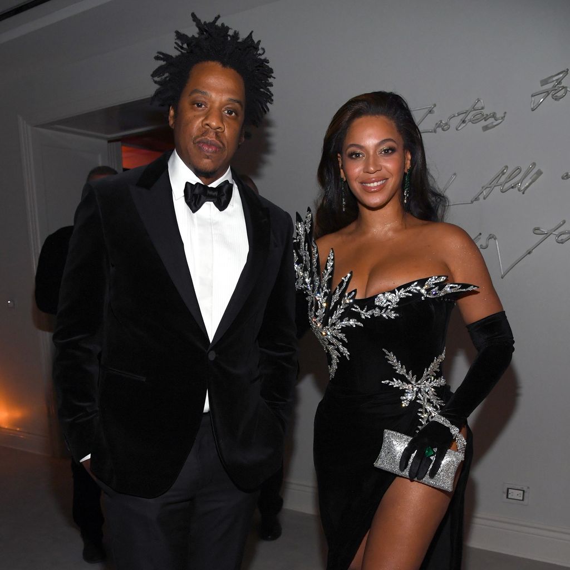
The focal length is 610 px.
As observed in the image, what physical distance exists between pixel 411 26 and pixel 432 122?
1.78 feet

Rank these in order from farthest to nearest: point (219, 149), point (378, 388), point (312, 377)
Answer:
1. point (312, 377)
2. point (378, 388)
3. point (219, 149)

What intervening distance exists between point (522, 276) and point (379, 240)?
1227mm

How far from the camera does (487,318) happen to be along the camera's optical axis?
2.06 meters

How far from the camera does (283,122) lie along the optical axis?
3.82 metres

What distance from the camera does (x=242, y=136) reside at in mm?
1929

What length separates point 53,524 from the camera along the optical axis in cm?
374

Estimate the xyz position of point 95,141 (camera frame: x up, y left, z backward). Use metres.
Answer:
(1.28, 1.70, -5.46)

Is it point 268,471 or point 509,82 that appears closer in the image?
point 268,471

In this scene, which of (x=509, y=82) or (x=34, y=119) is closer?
(x=509, y=82)

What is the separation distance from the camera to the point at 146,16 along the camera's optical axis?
403cm

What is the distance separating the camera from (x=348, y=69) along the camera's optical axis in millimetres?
3537

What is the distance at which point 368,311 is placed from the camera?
6.85 ft

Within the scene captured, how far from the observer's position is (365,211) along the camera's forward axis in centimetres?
231

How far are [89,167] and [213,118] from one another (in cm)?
407

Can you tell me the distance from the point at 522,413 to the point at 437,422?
1444mm

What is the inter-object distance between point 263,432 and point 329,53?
2.53 meters

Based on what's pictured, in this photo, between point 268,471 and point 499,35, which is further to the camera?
point 499,35

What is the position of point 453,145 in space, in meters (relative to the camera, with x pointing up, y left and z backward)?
(0.74, -0.90, -3.23)

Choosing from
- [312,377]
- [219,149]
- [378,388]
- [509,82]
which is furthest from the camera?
[312,377]

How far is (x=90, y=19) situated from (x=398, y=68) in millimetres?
2166

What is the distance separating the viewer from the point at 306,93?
371cm

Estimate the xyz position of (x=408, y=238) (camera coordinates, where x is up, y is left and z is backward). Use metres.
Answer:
(0.17, -0.45, -2.21)
